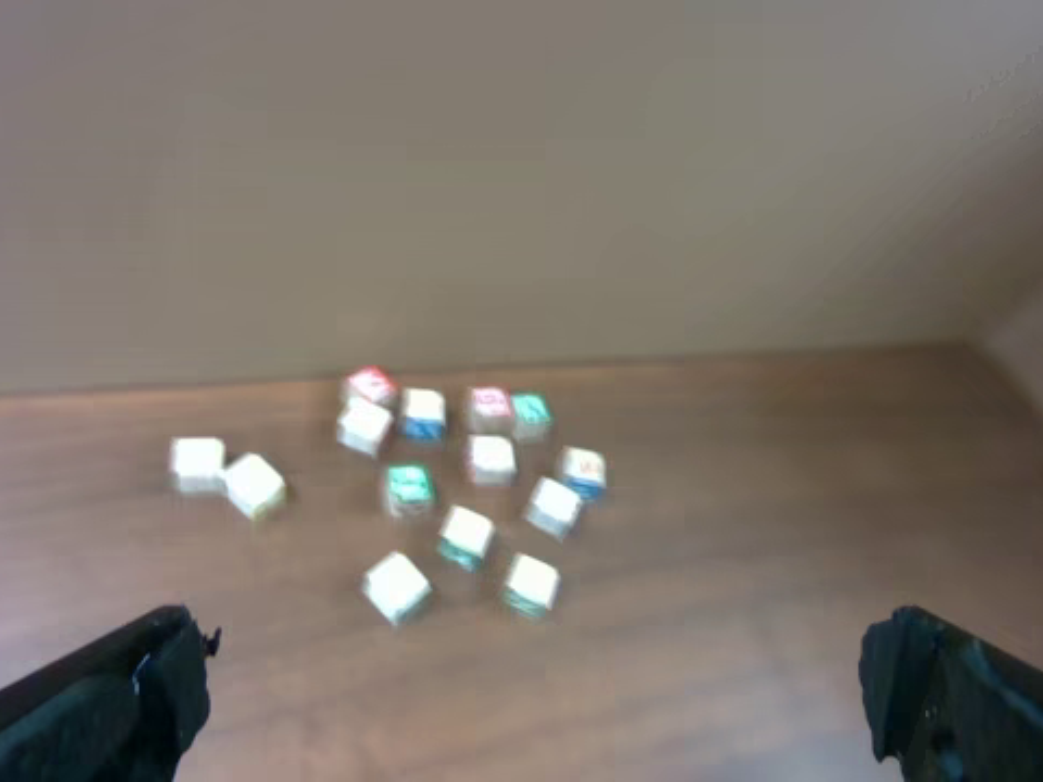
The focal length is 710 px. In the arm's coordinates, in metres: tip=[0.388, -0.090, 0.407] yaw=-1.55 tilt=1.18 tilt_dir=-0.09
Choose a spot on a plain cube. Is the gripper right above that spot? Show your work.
Plain cube: pixel (394, 583)
Where the gripper would land: below the image
Error right in the image ≈ -0.006 m
Error up in the image ≈ 0.186 m
Image right, in the arm's axes = (cos(yaw), sin(yaw)) = (cos(-1.55), sin(-1.55)) = (0.021, -1.000)
Image up, in the arm's axes = (-sin(yaw), cos(yaw)) = (1.000, 0.021)
Move = error right × image right + error up × image up = -0.006 × (0.021, -1.000) + 0.186 × (1.000, 0.021) = (0.186, 0.010) m
New position = tip + move = (0.388, -0.090) + (0.186, 0.010) = (0.574, -0.080) m
Distance to move = √(0.186² + 0.010²) = 0.186 m
Lined up (within 0.02 m)? 0.186 ≥ 0.02, so no
